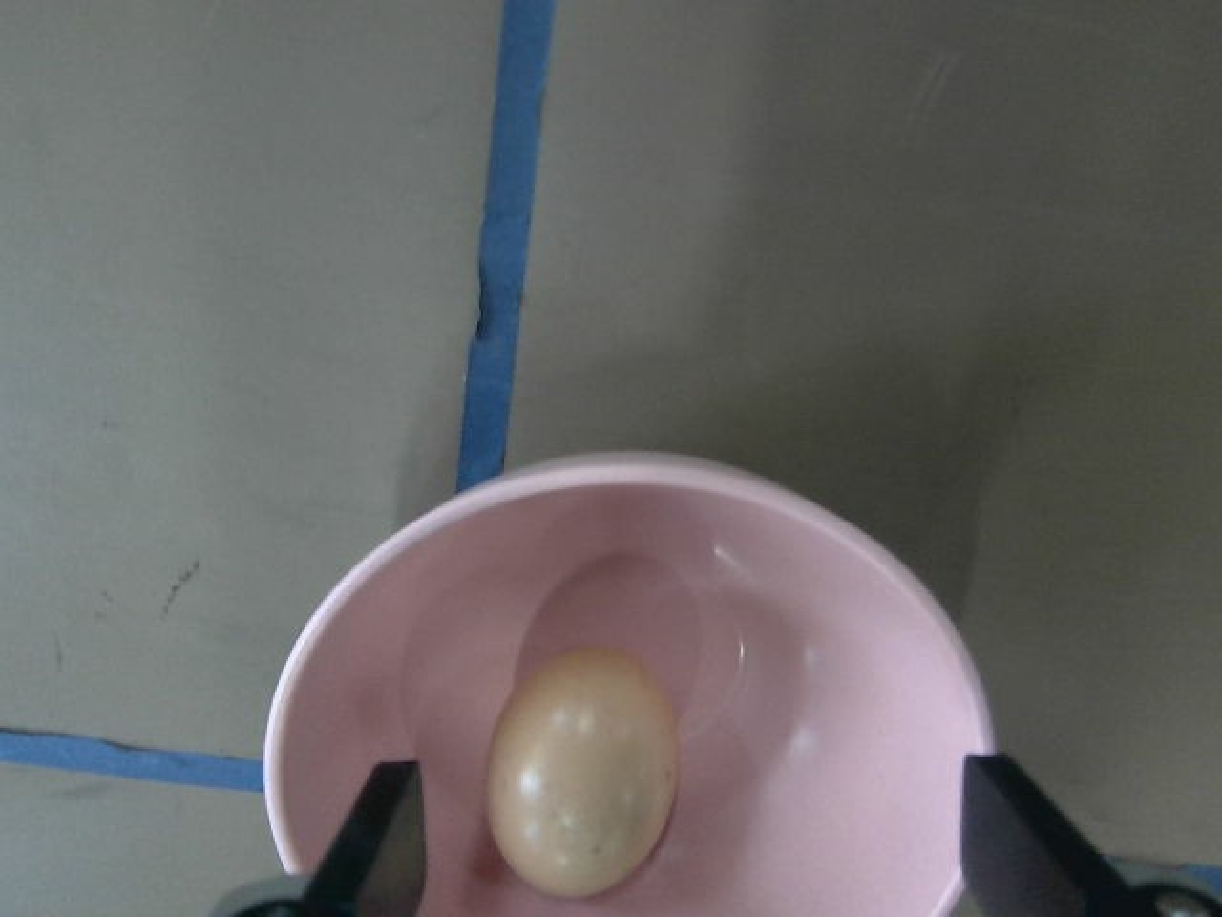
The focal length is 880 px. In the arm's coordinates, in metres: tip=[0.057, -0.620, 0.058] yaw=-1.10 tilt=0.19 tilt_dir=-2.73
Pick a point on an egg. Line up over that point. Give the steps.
Egg: at (583, 770)
Going straight down, the gripper lands at: (670, 638)
Gap right in the picture ~ -0.020 m
Gap up in the picture ~ -0.019 m
Picture right, in the arm's axes = (cos(yaw), sin(yaw)) = (cos(-1.10), sin(-1.10)) = (0.454, -0.891)
Picture up, in the arm's axes = (-sin(yaw), cos(yaw)) = (0.891, 0.454)
Move = gap right * picture right + gap up * picture up = -0.020 * (0.454, -0.891) + (-0.019) * (0.891, 0.454) = (-0.026, 0.009) m
Goal = tip + move = (0.057, -0.620) + (-0.026, 0.009) = (0.031, -0.611) m
Length of the move = sqrt((-0.026)**2 + 0.009**2) = 0.028 m
Lined up before the move (within 0.02 m)? 0.028 >= 0.02, so no
